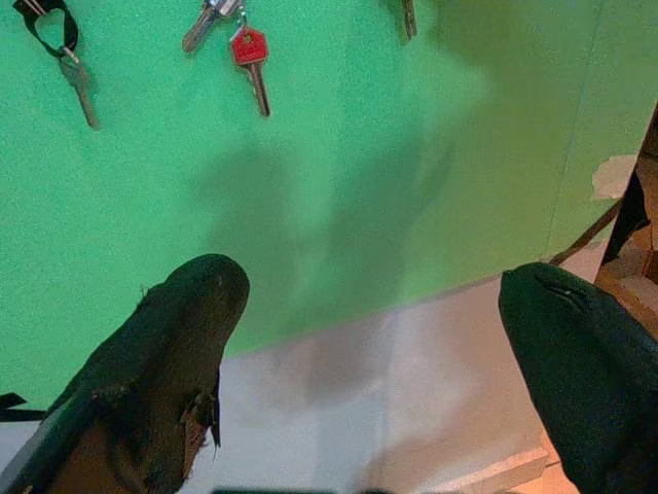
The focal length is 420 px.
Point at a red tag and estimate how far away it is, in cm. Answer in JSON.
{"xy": [248, 41], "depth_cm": 22.3}
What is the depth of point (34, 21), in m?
0.19
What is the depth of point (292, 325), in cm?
36.9
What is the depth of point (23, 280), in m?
0.28
